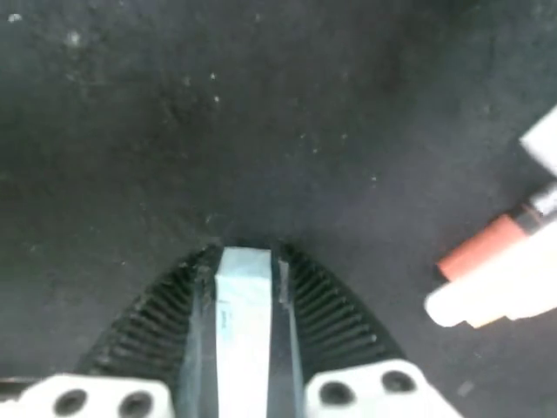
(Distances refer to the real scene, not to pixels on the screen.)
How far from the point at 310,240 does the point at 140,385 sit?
6.8 centimetres

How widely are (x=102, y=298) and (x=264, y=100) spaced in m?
0.089

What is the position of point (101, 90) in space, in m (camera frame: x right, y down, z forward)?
(-0.046, -0.030, 0.107)

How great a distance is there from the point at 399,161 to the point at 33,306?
133 mm

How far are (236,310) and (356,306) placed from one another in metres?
0.037

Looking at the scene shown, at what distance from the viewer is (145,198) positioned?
0.121 metres

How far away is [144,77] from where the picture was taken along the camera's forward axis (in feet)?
0.344

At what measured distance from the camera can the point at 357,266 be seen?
132 mm

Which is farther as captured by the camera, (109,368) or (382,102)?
(382,102)

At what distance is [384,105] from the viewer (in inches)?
4.24

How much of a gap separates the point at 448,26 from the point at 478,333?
0.107 meters

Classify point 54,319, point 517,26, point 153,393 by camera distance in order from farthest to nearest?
1. point 54,319
2. point 517,26
3. point 153,393

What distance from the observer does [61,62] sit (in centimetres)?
10.4

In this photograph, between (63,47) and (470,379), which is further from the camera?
(470,379)

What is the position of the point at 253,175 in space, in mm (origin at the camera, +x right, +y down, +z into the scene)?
(-6, -8, 117)

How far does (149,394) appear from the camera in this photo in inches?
2.92

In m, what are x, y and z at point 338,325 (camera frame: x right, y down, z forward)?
(0.016, 0.029, 0.095)

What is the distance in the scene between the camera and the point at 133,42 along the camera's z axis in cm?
10.1

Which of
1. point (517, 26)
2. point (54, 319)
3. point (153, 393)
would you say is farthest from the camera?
point (54, 319)

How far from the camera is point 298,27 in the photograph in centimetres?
9.9

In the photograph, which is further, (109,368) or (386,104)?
(386,104)

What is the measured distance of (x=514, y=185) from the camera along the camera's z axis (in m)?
0.118

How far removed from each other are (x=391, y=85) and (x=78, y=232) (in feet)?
0.342
